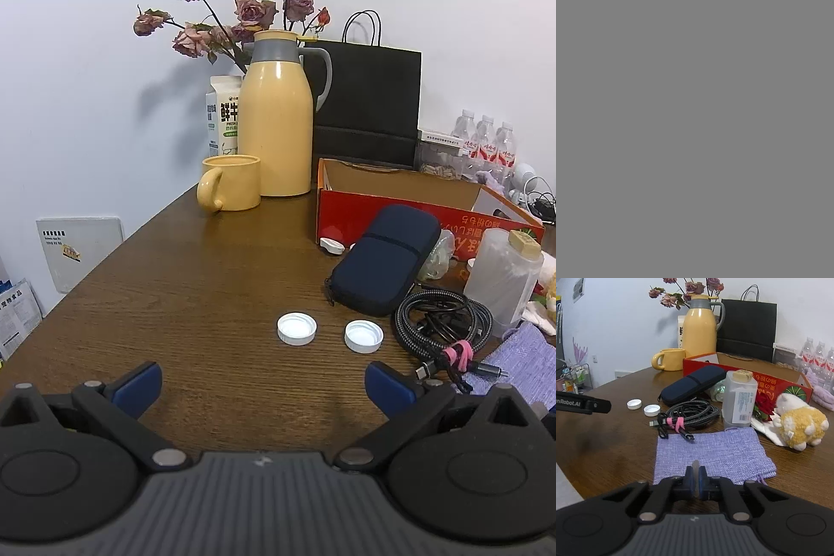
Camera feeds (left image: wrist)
depth at the table at 188,274	32.7 centimetres
depth at the spot at 234,360	22.3 centimetres
depth at the spot at 94,156	82.2 centimetres
depth at the spot at 132,434	6.4 centimetres
depth at the spot at 25,225	98.2 centimetres
